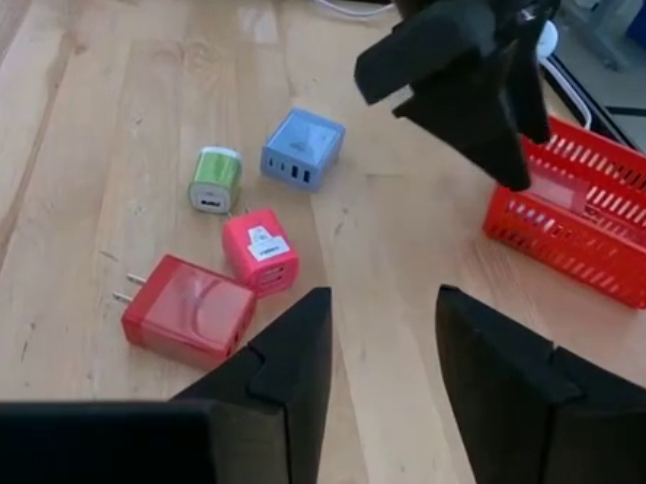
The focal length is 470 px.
How far off is the small red blocky plug adapter near (186, 316) from the fingertips in each gripper direction? No need to be exact.
9 cm left, 7 cm down, 10 cm forward

Going 10 cm along the direction the fingers point: short of the blue block near (303, 143) still? True or false?
true

Advance the TCP 30 cm along its approach direction: would it remain short of the red plug block near (258, 249)? True or false?
false

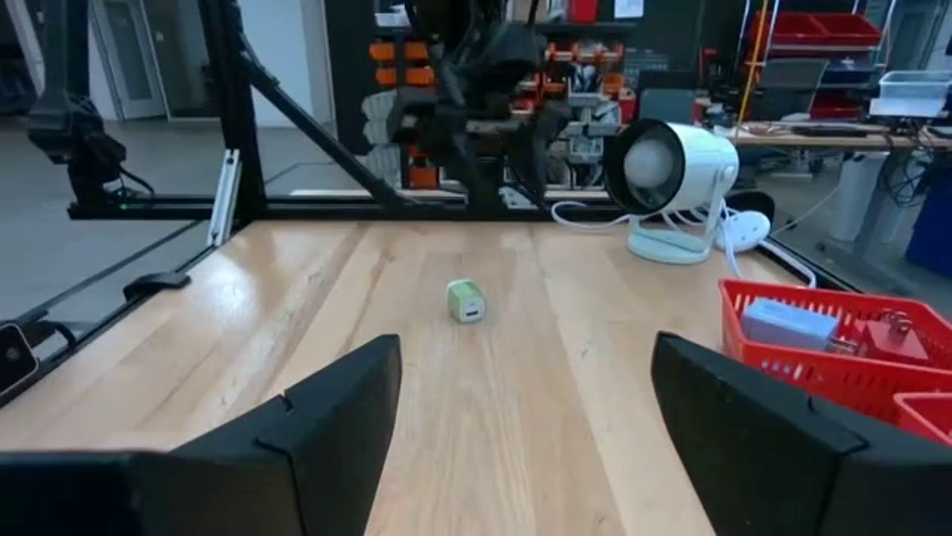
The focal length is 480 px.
How far off is the red tray near (860, 381) from the fingertips in each gripper direction? No need to be exact.
24 cm right, 12 cm down, 17 cm forward

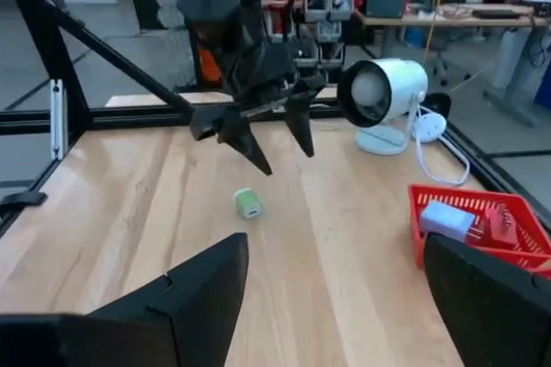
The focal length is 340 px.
How far off is the red tray near (533, 252) from the fingertips in each gripper direction? No need to be exact.
26 cm right, 15 cm down, 24 cm forward

